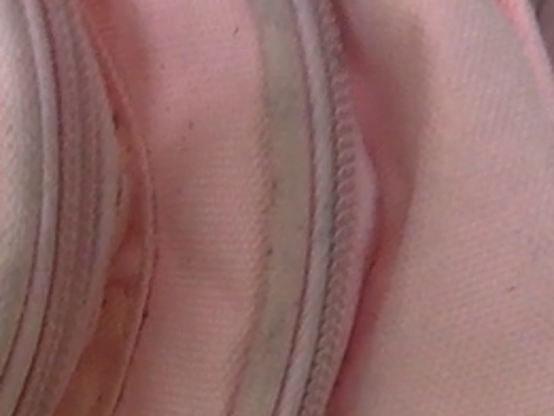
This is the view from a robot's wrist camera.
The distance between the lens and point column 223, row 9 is 10.0 centimetres.
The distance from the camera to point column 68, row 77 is 9.3 centimetres.
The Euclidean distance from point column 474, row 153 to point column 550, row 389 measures 2.9 centimetres.
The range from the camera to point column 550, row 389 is 9.4 centimetres.
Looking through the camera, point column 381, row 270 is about 9.9 centimetres away.
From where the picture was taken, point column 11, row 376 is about 9.0 centimetres away.
